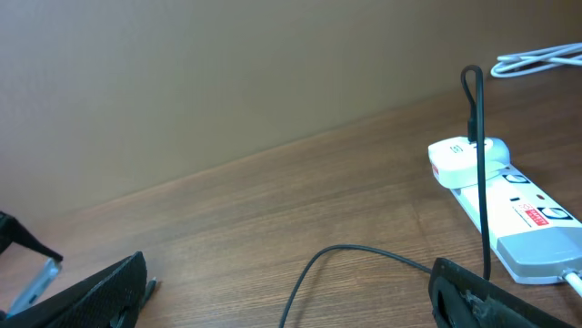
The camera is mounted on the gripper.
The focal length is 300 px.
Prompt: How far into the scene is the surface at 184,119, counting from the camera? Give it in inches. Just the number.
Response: 24.3

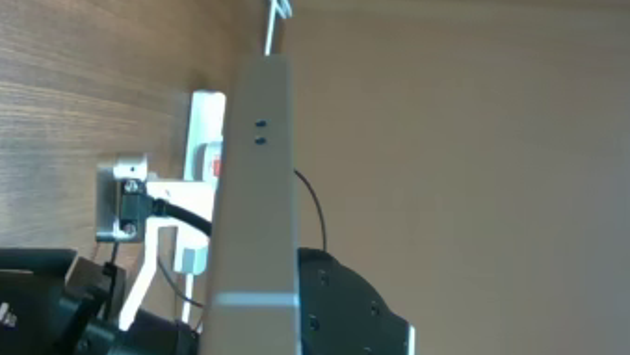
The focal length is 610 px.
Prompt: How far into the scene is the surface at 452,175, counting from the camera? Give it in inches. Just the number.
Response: 39.6

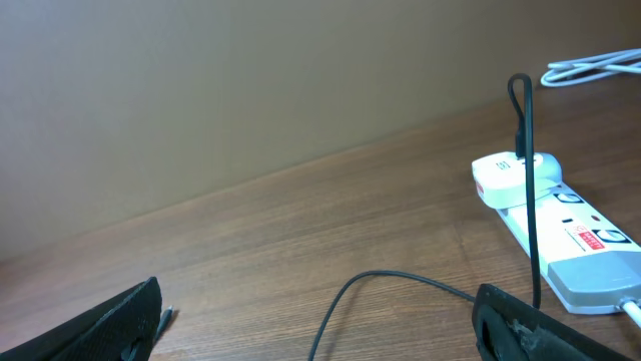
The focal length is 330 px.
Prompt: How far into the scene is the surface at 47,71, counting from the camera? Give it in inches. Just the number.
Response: 22.5

